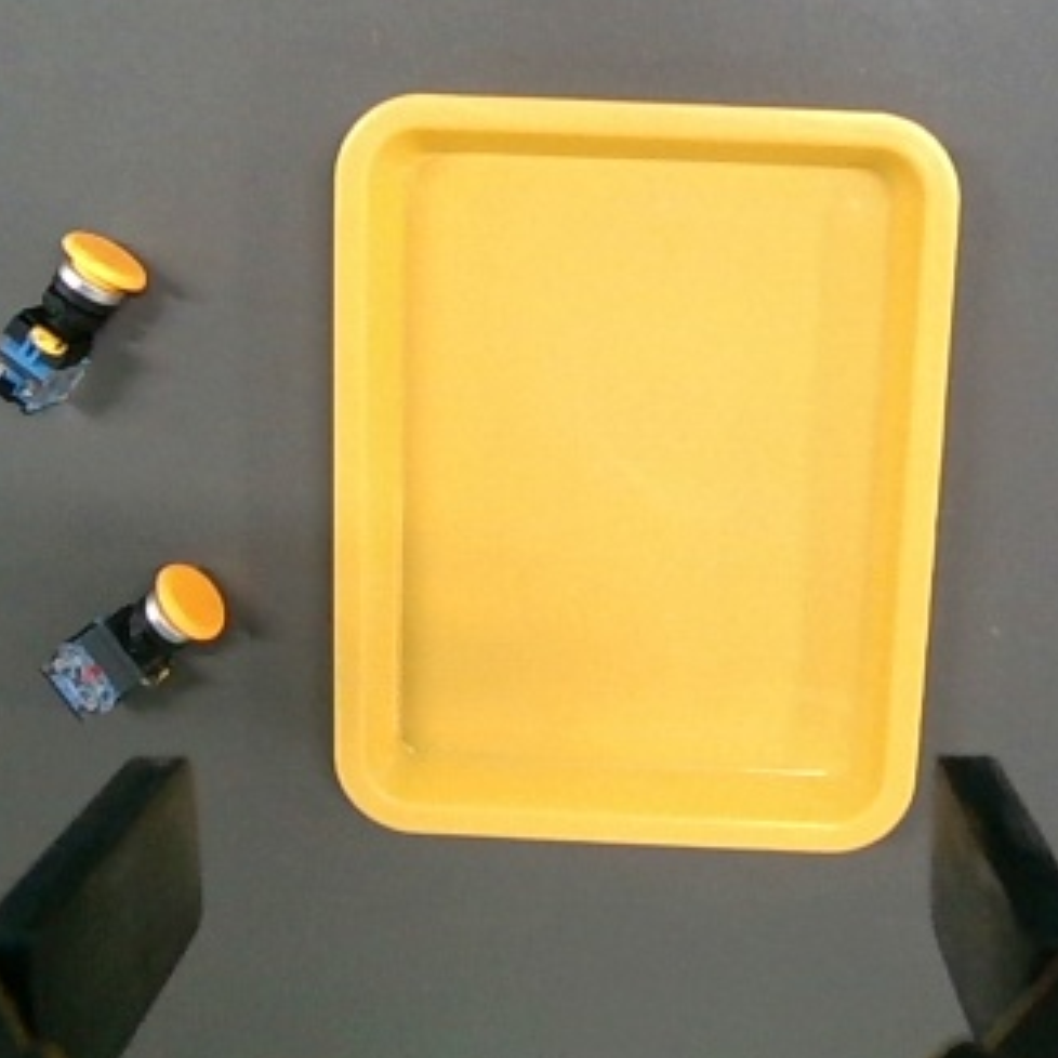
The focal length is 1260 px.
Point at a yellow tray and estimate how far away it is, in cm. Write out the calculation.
Position in the image: (637, 361)
Endpoints: (620, 839), (652, 106)
Size in the image = sqrt((652 - 620)**2 + (839 - 106)**2) = 734 px
Physical size ~ 33.1 cm
Distance = focal length * physical size / size in the image = 1260 * 33.1 / 734 = 56.8 cm
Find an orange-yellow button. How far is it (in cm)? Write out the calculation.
Position in the image: (98, 258)
Endpoints: (63, 238), (144, 286)
Size in the image = sqrt((144 - 63)**2 + (286 - 238)**2) = 94 px
Physical size ~ 4.0 cm
Distance = focal length * physical size / size in the image = 1260 * 4.0 / 94 = 53.6 cm
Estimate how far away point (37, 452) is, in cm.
58.3
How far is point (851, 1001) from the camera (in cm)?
60.9
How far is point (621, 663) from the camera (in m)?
0.586
